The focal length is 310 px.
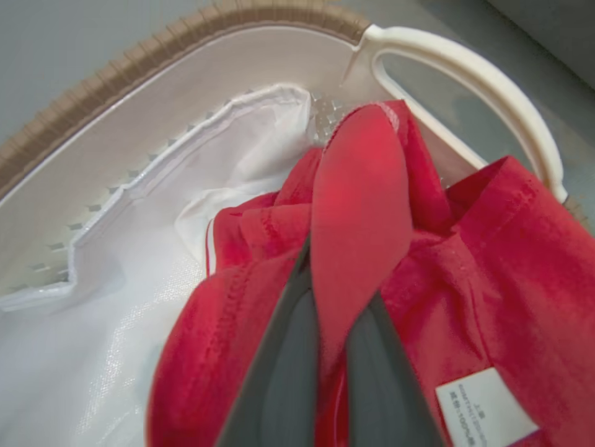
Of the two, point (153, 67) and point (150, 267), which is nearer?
point (153, 67)

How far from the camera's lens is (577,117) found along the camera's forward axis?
31.0cm

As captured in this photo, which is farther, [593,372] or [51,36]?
[51,36]

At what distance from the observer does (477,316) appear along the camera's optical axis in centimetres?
12.2

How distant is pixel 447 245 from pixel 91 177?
0.540 feet

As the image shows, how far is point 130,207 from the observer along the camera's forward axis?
0.565 ft

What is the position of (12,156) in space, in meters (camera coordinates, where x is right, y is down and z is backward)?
(-0.102, -0.024, -0.111)

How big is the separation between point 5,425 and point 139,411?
0.208 ft

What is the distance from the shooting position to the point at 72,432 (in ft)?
0.574

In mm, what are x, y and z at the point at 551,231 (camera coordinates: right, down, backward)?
(106, 3, -115)

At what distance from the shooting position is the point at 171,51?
0.419ft

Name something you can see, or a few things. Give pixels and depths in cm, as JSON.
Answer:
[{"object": "basket", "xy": [110, 81], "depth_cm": 11.9}, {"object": "red garment", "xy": [514, 279], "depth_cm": 12.2}]

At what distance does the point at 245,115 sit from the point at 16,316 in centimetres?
15.2

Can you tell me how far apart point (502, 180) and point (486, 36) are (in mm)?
302

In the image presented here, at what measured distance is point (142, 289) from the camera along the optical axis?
19.9cm

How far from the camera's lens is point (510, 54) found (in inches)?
12.38

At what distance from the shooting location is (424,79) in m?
0.133

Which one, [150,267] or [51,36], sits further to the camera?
[51,36]
